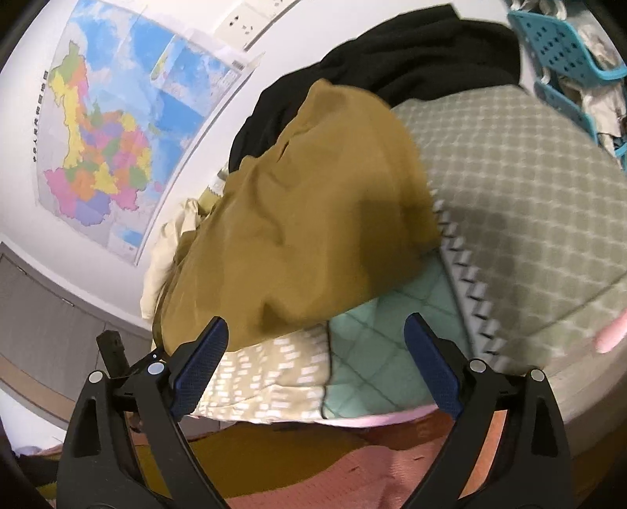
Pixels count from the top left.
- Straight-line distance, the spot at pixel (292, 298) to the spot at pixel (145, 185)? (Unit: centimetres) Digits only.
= 69.6
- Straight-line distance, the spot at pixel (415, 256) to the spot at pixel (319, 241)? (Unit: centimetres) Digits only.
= 5.6
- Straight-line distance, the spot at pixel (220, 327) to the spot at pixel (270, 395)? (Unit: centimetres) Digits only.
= 9.6
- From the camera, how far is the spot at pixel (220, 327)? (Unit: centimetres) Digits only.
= 9.6
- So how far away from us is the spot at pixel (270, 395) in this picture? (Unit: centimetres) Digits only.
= 15.8
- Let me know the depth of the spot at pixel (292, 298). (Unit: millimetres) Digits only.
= 153
